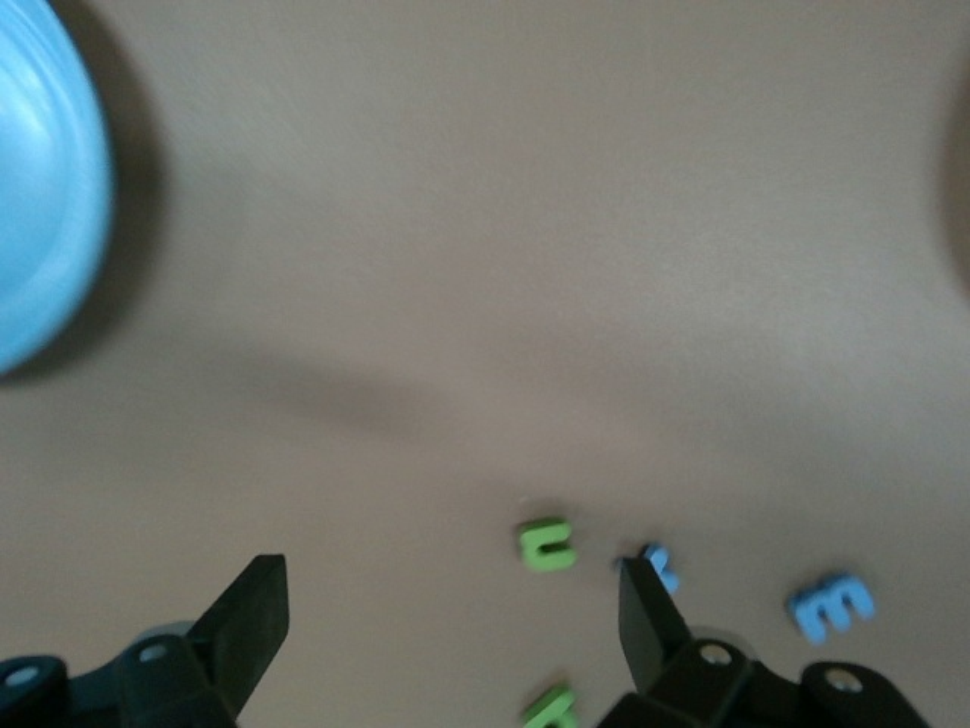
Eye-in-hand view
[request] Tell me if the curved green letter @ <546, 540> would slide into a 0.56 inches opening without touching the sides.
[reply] No
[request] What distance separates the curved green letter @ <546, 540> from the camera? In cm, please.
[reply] Depth: 29.0 centimetres.
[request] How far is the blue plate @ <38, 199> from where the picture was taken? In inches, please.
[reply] Depth: 9.9 inches.
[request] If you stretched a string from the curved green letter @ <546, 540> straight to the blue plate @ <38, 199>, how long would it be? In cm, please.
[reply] The distance is about 27.6 centimetres.
